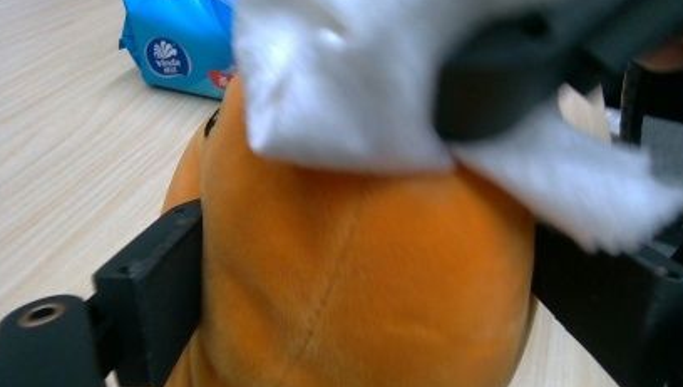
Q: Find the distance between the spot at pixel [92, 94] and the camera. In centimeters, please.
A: 26.9 cm.
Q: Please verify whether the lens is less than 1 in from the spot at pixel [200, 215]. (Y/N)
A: N.
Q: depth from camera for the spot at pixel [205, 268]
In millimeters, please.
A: 77 mm.
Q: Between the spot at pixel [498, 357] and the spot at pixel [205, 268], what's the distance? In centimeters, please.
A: 6.0 cm.
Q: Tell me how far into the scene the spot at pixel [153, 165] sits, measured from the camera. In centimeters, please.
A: 22.5 cm.
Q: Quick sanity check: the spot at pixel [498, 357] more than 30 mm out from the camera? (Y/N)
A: Y.
